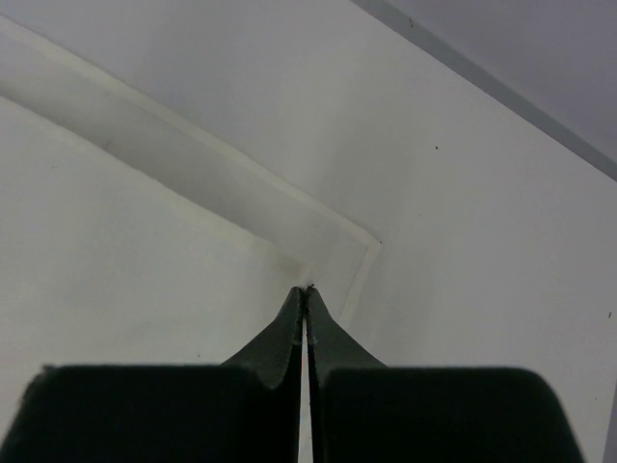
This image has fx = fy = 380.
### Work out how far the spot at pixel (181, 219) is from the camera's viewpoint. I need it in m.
Relative to the camera, the spot at pixel (181, 219) sits at a depth of 0.247 m.

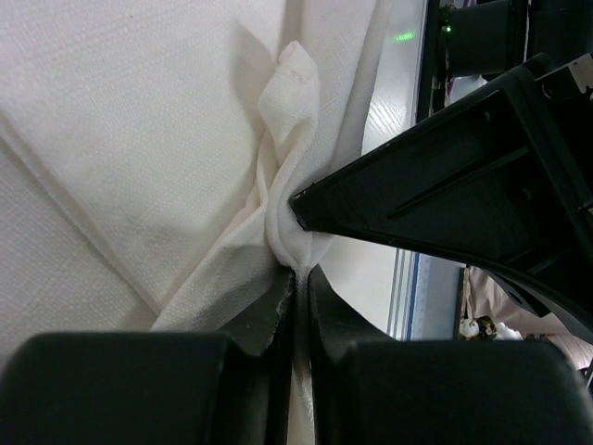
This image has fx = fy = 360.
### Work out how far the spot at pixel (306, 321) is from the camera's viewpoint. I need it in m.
Relative to the camera, the spot at pixel (306, 321) sits at a depth of 0.130 m.

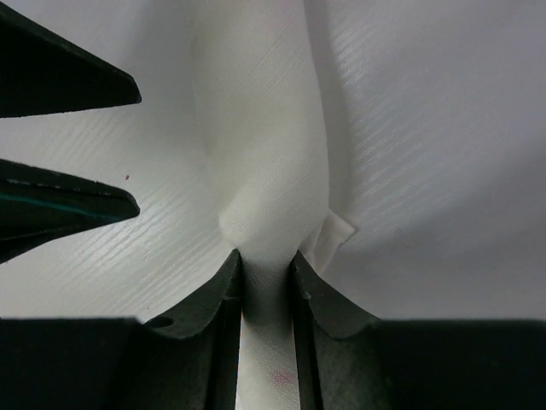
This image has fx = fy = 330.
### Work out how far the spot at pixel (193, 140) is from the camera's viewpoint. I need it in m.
Relative to the camera, the spot at pixel (193, 140) sits at a depth of 0.167 m.

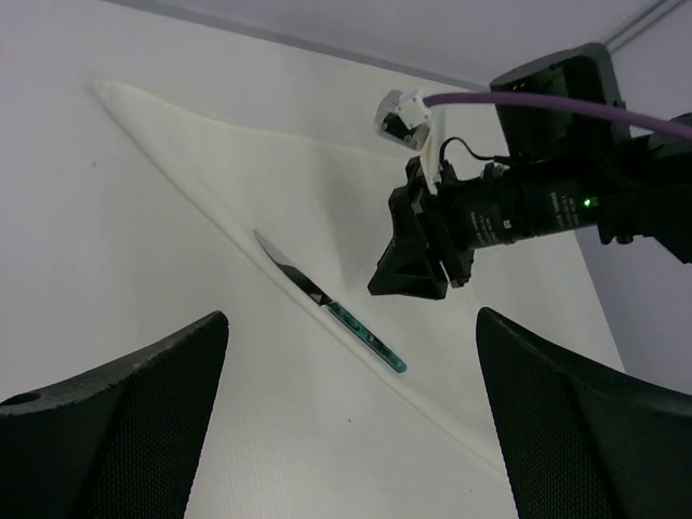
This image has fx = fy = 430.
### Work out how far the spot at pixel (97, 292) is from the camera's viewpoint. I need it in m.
Relative to the camera, the spot at pixel (97, 292) sits at a depth of 0.368 m.

